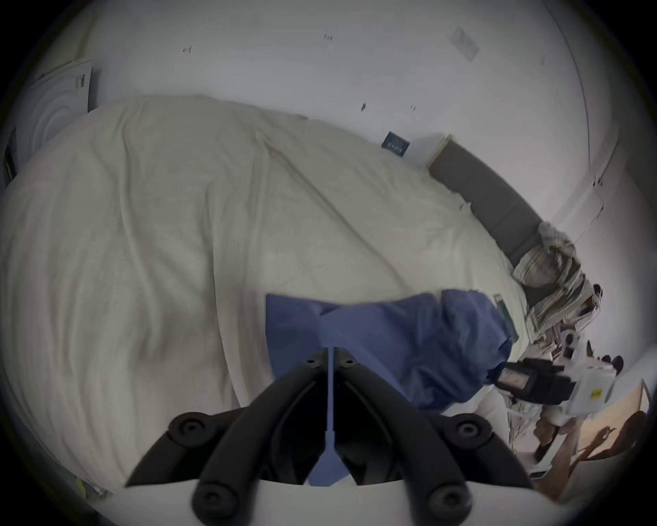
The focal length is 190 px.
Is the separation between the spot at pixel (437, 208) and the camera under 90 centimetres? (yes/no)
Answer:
yes
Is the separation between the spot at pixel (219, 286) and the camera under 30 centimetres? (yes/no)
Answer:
yes
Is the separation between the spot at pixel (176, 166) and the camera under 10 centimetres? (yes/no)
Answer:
no
